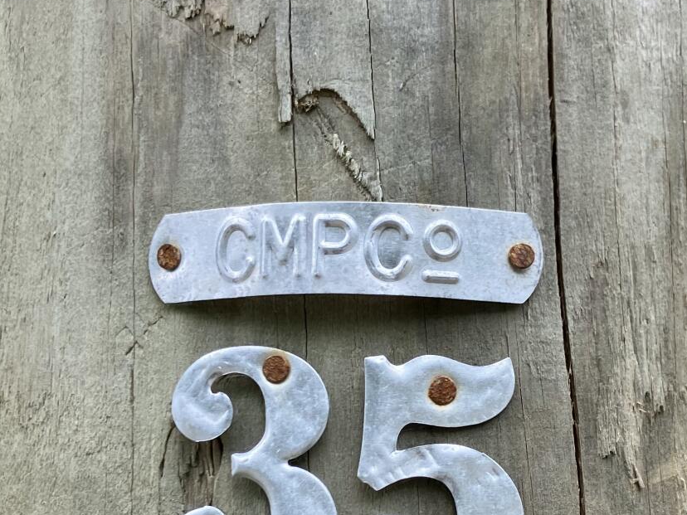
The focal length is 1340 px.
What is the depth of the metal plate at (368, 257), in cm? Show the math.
Edge pixels: (148, 252), (542, 252)
Physical span ≈ 7.8 cm
Span in pixels = 542 − 148 = 394 px
Distance from the camera = focal length × physical span / span in pixels = 1340 × 7.8 / 394 = 26.5 cm
